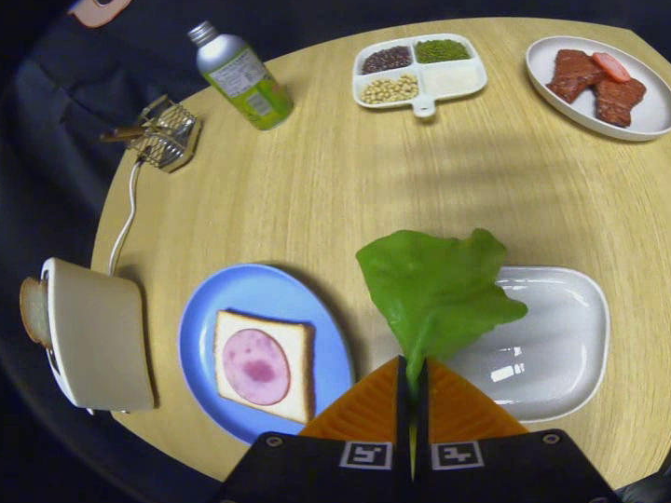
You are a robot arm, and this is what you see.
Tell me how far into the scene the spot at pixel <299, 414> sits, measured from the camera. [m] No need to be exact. ~0.24m
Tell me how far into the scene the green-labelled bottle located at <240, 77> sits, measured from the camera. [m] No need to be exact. ~0.29m
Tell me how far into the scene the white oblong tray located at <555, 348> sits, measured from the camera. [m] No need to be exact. ~0.18m
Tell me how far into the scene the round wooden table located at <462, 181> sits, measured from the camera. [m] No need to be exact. ~0.26m
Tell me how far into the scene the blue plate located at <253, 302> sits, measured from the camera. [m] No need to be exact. ~0.30m
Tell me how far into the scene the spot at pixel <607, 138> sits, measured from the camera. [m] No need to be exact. ~0.20m
